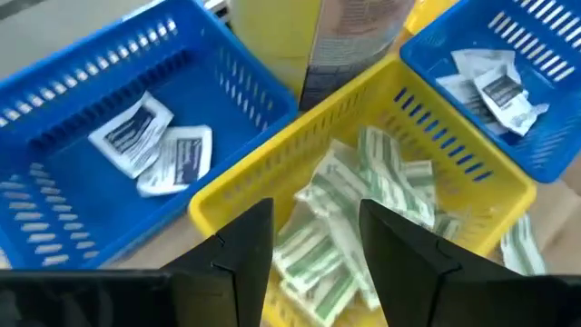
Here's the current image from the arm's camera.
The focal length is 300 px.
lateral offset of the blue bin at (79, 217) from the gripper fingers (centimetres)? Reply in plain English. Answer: The off-center distance of the blue bin at (79, 217) from the gripper centerline is 14.5cm to the left.
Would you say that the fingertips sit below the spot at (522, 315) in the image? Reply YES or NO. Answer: NO.
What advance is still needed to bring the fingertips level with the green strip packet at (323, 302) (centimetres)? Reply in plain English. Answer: Projected onto the approach axis, the distance from the fingertips to the green strip packet at (323, 302) comes to 2.7cm.
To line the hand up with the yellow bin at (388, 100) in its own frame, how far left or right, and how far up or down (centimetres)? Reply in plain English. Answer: To line the gripper up with the yellow bin at (388, 100) in its own frame, it should move 5.5cm to the right and 2.9cm up.
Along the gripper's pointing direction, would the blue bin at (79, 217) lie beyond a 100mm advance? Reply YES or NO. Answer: NO
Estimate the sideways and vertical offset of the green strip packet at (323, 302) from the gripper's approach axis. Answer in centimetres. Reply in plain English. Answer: In the tool frame, pointing the fingers straight at the green strip packet at (323, 302) calls for a shift of 0.7cm to the right and 6.8cm down.
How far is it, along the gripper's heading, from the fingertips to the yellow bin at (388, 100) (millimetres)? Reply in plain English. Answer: Moving straight along its axis, the tool tip reaches the level of the yellow bin at (388, 100) after 107mm.
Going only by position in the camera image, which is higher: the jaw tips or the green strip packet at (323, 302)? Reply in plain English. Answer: The jaw tips are higher in the camera image.
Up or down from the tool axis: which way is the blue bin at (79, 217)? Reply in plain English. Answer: To aim directly at the blue bin at (79, 217), the end effector must shift, in its own frame, down.
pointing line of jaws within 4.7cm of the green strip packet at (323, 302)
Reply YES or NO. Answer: NO
